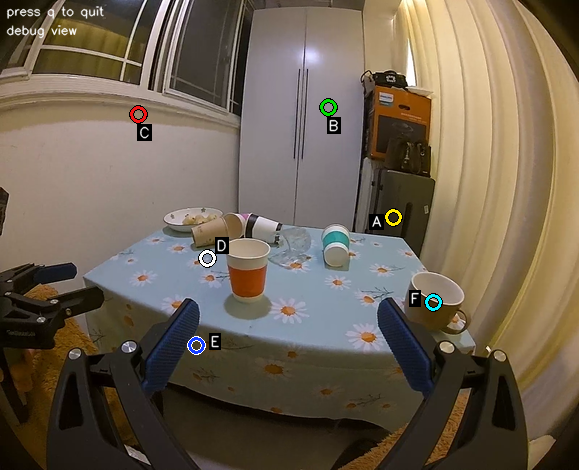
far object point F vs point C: Point C
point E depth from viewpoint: 31 centimetres
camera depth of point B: 152 centimetres
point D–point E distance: 23 centimetres
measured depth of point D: 50 centimetres
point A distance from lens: 125 centimetres
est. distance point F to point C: 112 centimetres
